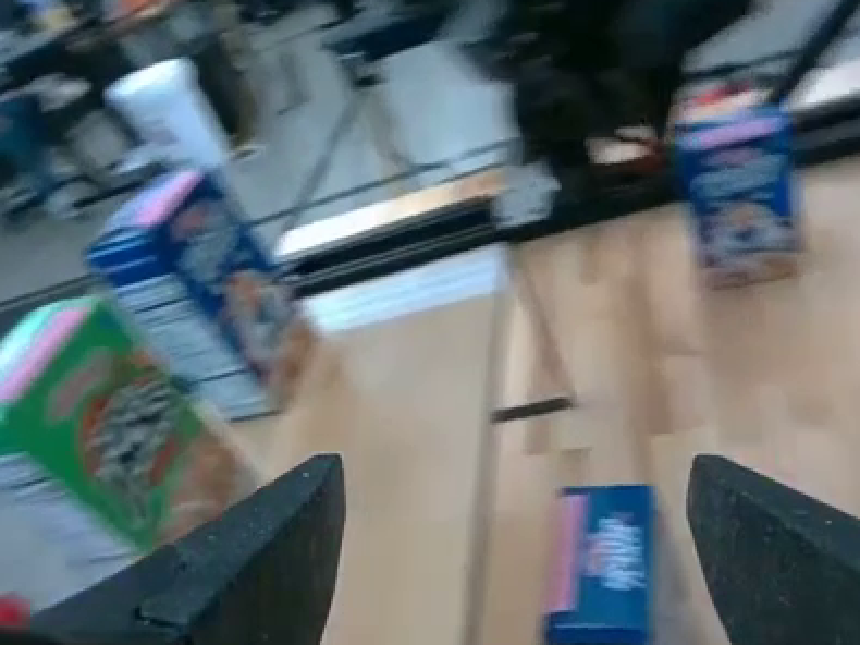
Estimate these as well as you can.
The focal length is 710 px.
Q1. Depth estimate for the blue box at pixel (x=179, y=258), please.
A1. 33.6 cm.

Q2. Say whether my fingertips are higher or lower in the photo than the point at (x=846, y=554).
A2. Higher.

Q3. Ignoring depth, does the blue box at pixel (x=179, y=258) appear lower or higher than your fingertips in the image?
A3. Higher.

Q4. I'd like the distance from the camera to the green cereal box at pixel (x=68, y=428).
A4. 26.2 cm.

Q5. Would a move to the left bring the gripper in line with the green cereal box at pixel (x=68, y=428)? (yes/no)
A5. Yes.

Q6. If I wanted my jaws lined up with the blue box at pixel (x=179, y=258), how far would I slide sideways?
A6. Left: 14.2 cm.

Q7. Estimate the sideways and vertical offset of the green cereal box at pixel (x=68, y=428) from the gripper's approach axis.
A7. Left: 15.5 cm and down: 5.7 cm.

